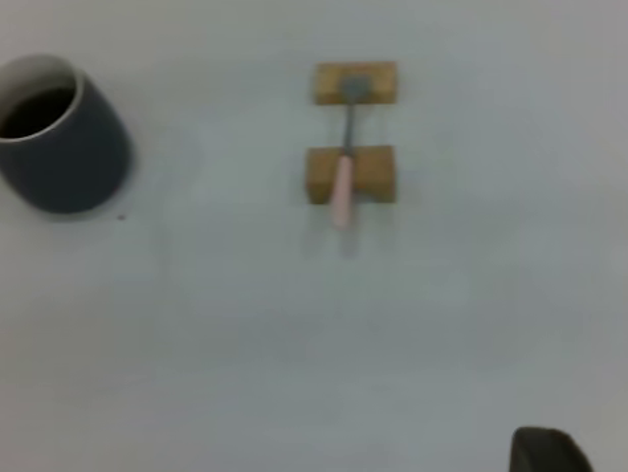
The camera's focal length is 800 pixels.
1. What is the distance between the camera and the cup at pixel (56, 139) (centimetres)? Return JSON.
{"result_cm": 52.3}
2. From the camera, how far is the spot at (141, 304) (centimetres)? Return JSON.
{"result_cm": 53.7}
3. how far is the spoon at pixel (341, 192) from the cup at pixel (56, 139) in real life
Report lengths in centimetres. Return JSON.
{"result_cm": 18.7}
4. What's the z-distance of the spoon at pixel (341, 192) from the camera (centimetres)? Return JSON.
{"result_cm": 52.9}
